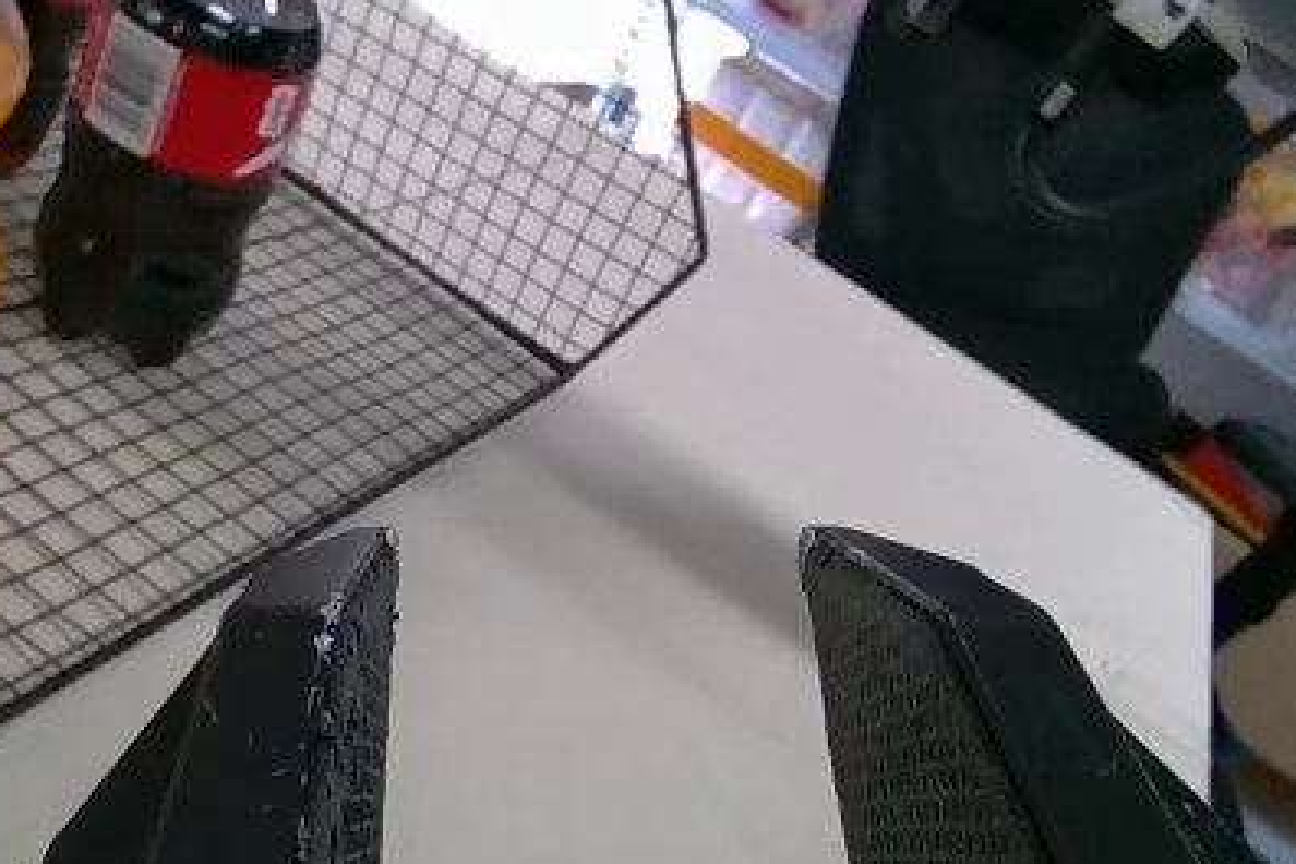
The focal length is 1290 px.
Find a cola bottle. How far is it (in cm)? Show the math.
Position in the image: (201, 57)
Edge pixels: (89, 42), (303, 114)
Span in the image = √((303 − 89)² + (114 − 42)²) = 226 px
Real span ≈ 5.7 cm
Depth = focal length × real span ÷ span in the image = 1290 × 5.7 ÷ 226 = 32.5 cm
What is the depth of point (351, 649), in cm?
8.4
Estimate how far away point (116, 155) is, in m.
0.334
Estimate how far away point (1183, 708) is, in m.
0.503
